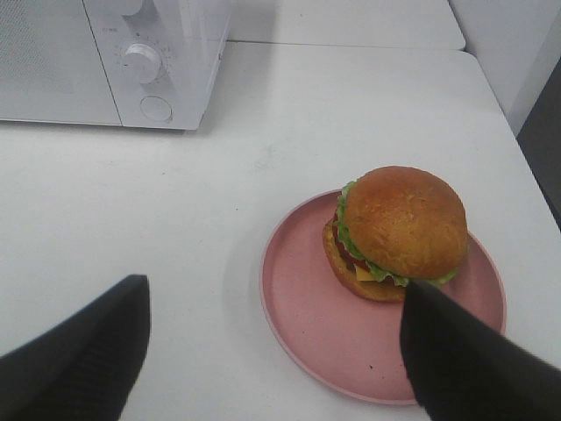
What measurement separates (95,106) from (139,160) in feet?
0.262

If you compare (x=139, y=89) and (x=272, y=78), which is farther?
(x=272, y=78)

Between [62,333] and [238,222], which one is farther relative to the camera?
[238,222]

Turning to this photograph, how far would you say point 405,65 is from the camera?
0.648 metres

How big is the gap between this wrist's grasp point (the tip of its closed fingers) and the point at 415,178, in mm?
239

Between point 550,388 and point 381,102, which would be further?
point 381,102

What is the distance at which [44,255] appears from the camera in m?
0.425

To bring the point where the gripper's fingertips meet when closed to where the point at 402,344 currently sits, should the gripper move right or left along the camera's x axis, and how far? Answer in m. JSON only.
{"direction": "right", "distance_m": 0.034}

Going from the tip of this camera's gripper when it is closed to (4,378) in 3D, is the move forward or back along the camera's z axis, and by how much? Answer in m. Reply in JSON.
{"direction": "back", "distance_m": 0.053}

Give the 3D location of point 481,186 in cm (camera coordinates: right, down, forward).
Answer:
(22.1, -0.9, 48.5)

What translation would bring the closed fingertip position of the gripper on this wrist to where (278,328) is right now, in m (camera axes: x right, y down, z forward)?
(-0.002, 0.077, 0.236)

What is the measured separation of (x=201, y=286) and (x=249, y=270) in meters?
0.046

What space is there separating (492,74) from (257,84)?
329 millimetres

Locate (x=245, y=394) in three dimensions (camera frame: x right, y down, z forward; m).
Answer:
(-0.027, 0.153, 0.338)

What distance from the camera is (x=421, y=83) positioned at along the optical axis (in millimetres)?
616

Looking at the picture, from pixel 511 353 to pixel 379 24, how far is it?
2.383 feet

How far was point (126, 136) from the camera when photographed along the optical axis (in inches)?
21.31

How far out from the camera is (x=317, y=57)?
66.3 cm

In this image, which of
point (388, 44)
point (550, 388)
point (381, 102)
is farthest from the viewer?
point (388, 44)

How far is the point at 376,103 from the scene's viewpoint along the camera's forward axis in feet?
1.925

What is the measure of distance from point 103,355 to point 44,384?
22mm

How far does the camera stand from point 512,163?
1.673 ft

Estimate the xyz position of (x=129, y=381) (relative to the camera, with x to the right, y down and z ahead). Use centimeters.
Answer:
(-3.6, 4.4, 10.4)

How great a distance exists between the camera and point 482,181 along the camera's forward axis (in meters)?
0.490

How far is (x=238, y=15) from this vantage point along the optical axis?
74.9 centimetres

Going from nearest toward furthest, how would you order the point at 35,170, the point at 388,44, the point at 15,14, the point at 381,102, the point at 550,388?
the point at 550,388, the point at 15,14, the point at 35,170, the point at 381,102, the point at 388,44

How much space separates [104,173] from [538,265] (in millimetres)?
458
